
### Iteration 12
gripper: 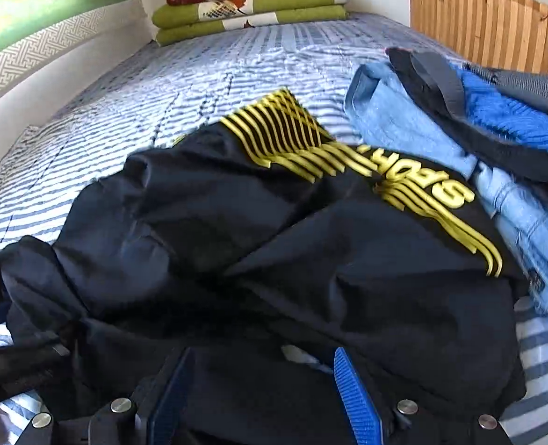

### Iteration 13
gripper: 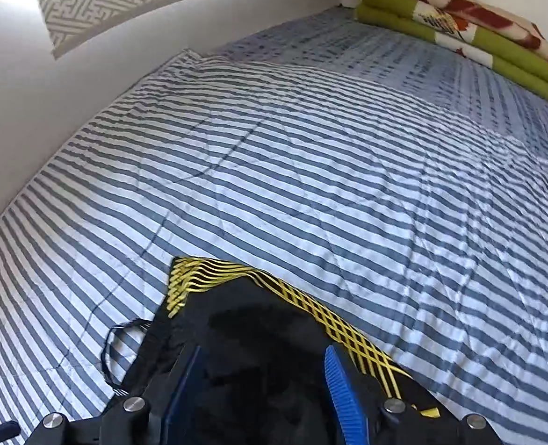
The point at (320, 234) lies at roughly 11.4 in from the camera.
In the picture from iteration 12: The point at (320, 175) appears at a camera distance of 7.4 in.
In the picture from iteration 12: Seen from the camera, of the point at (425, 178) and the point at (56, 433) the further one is the point at (425, 178).
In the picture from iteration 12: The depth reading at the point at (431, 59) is 9.0 in.
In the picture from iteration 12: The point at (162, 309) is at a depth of 6.0 in.
